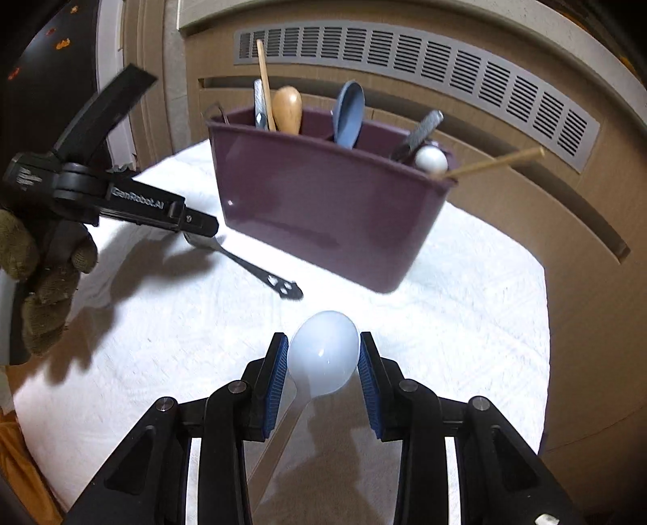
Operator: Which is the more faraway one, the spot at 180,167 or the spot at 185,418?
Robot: the spot at 180,167
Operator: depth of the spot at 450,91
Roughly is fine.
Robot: 8 inches
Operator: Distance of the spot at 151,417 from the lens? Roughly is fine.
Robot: 2 inches
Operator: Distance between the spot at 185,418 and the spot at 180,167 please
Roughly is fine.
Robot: 15 inches
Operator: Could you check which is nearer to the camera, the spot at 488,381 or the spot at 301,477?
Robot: the spot at 301,477
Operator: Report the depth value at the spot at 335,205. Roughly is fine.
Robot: 6 inches
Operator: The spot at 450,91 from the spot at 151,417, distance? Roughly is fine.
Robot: 15 inches
